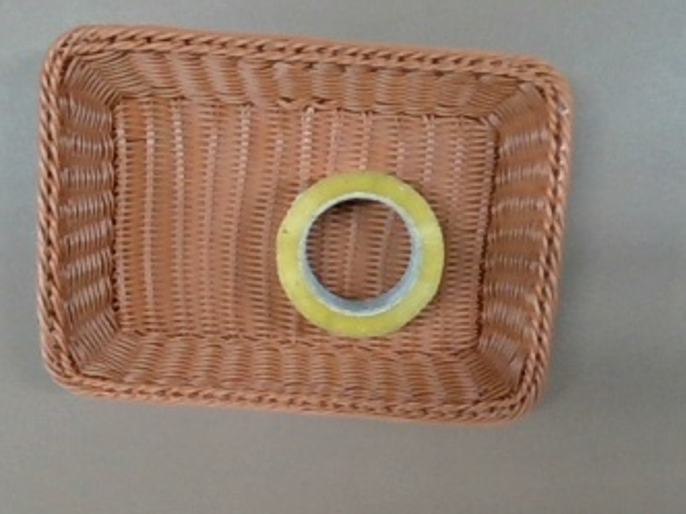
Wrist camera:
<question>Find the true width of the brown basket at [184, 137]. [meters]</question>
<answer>0.245m</answer>
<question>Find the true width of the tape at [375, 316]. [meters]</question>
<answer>0.113m</answer>
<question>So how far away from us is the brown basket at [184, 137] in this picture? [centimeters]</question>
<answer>57.7cm</answer>
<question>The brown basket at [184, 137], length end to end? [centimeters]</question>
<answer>34.4cm</answer>
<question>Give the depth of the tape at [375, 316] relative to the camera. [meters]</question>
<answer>0.551m</answer>
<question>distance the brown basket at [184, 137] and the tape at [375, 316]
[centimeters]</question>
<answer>18.9cm</answer>
